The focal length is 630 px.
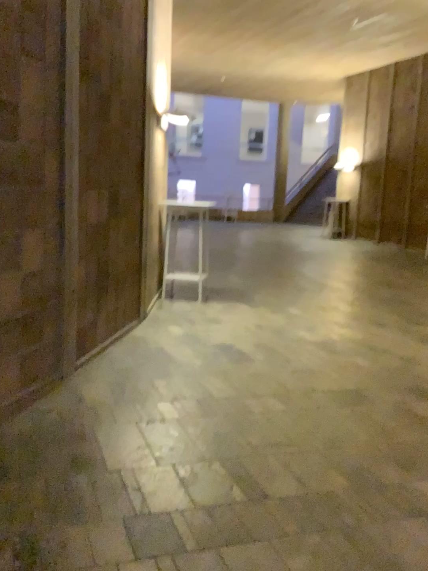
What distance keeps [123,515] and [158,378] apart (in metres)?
1.83

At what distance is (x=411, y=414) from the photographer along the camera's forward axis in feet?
13.5

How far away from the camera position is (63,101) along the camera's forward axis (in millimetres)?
4187

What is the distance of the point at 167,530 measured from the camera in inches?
103

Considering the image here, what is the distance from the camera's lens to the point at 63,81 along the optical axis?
416 cm

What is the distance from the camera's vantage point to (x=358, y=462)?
132 inches

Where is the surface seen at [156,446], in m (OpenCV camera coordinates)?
(-0.32, 0.88, 3.48)

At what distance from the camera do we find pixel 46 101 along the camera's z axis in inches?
157

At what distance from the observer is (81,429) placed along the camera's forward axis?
3636mm

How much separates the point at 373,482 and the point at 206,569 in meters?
1.11

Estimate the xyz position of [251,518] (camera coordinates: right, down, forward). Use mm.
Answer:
(162, 1007, 2737)

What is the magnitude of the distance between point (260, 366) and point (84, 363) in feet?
4.32

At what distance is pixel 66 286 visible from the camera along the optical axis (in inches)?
174

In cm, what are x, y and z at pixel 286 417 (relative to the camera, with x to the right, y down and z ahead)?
(46, 83, 400)

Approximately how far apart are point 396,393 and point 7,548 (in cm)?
291

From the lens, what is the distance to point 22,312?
3.93m
